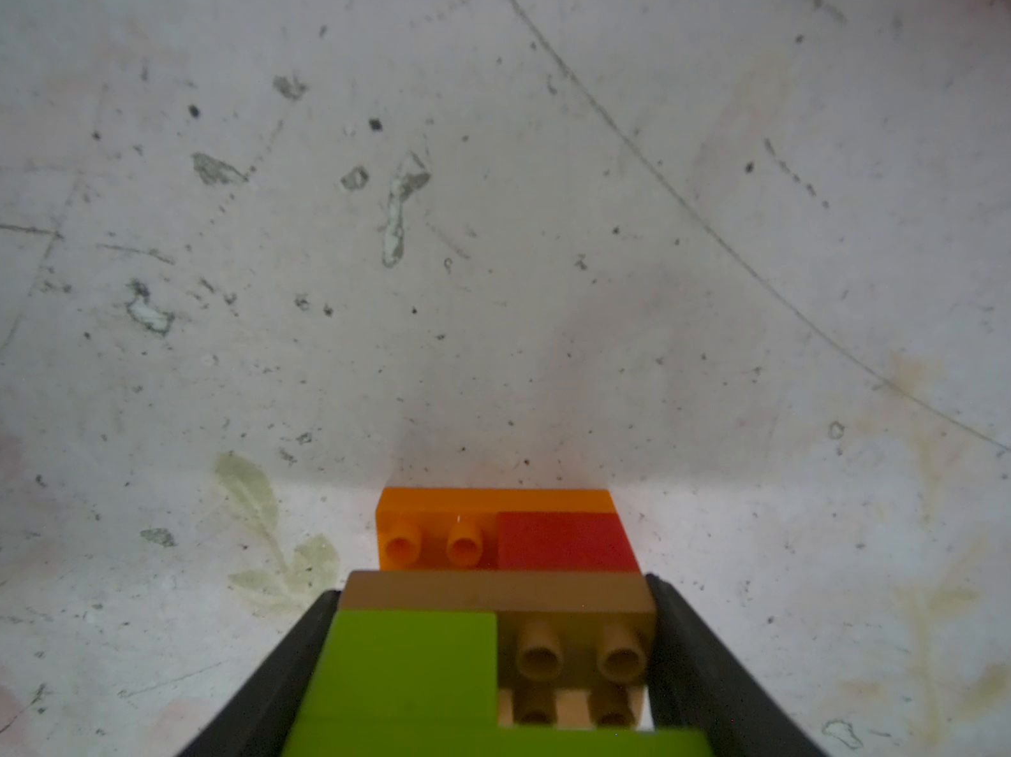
Can u tell how long the green brick seen at x=404, y=665 is
1.2 in or so.

Camera-to-green brick seen at x=404, y=665 range?
Somewhere near 2.9 in.

